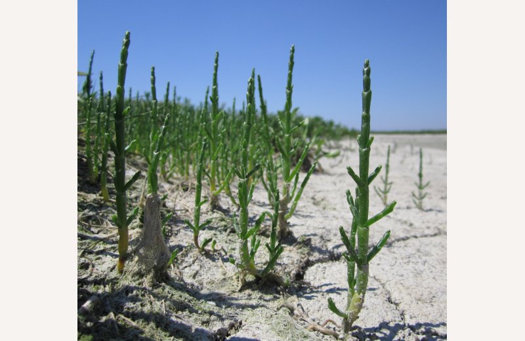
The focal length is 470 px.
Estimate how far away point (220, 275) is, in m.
0.32
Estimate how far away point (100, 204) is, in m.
0.37
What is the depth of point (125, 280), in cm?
26.8
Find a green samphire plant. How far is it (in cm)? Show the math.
Position in the image: (359, 218)
Opposite edges: (346, 332), (367, 61)
Apparent size = √((367 − 346)² + (332 − 61)²) = 272 px
Physical size ≈ 15.0 cm
Depth = focal length × physical size / apparent size = 470 × 15.0 / 272 = 25.9 cm
